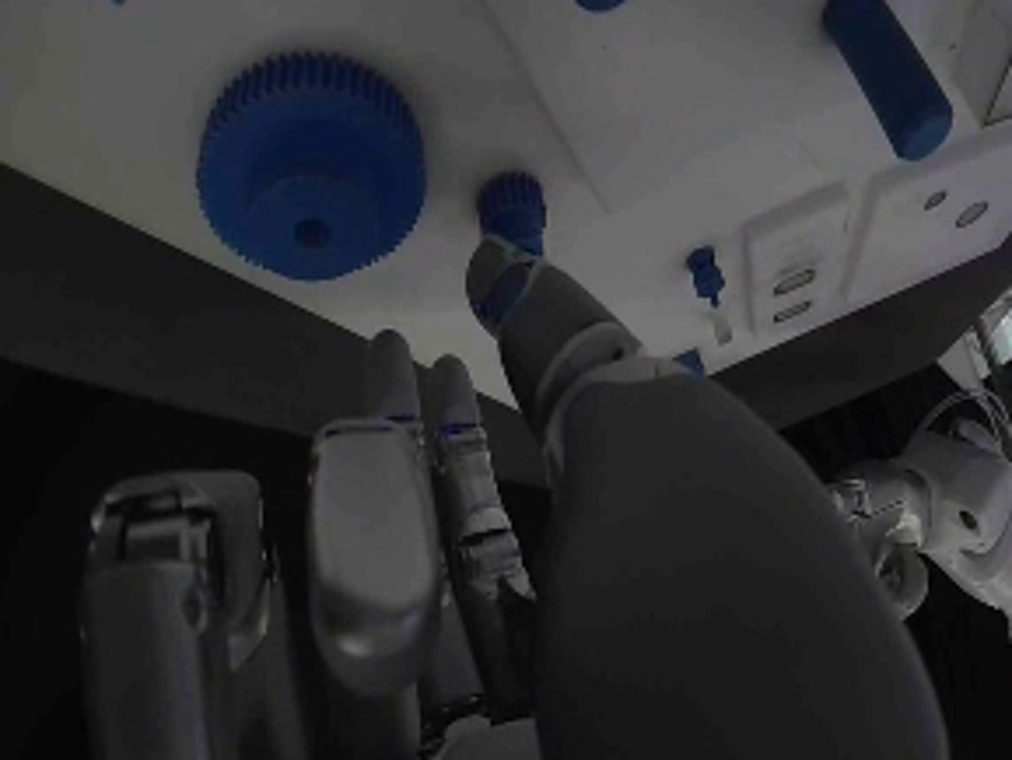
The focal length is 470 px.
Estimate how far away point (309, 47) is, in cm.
8.4
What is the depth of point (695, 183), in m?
0.167
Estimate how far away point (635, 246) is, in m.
0.193
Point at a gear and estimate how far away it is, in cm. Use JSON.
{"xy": [313, 162], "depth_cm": 9.2}
